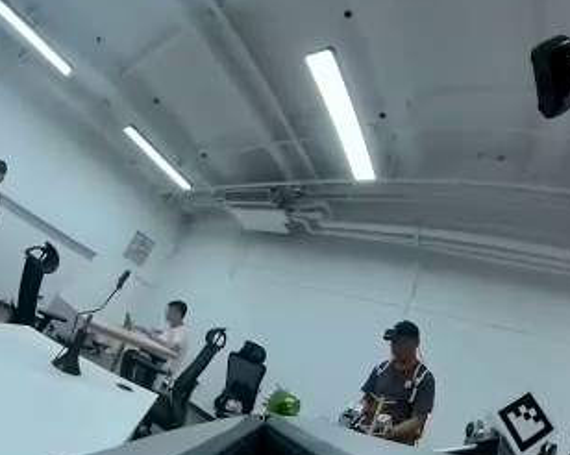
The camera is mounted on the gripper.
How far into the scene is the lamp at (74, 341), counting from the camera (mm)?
It's about 674 millimetres away.
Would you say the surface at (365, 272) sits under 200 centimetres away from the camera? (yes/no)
No
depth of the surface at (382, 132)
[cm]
310.1 centimetres, roughly.
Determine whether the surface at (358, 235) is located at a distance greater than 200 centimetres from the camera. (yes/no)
Yes
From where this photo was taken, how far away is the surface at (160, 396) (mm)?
That's 1724 millimetres.
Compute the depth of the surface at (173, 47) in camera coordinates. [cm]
It's 283.5 centimetres away.
